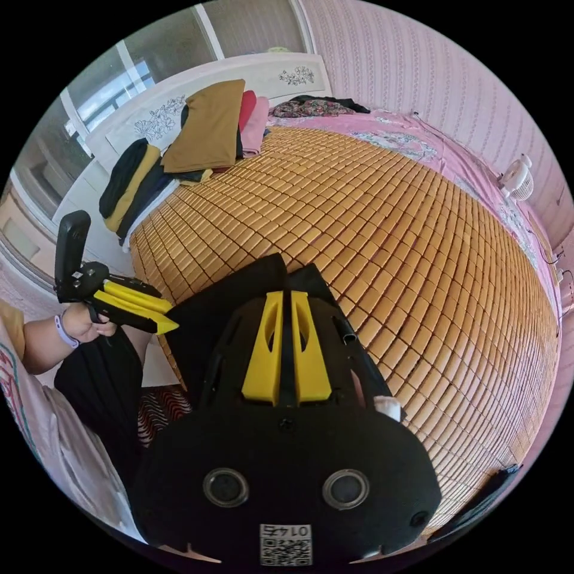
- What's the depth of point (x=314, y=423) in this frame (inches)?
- roughly 1.7 in
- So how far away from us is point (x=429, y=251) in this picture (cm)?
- roughly 24.8 cm
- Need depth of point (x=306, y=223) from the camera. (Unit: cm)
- roughly 30.5 cm
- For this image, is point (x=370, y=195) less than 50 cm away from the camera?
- yes
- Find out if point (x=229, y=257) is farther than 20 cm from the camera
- yes
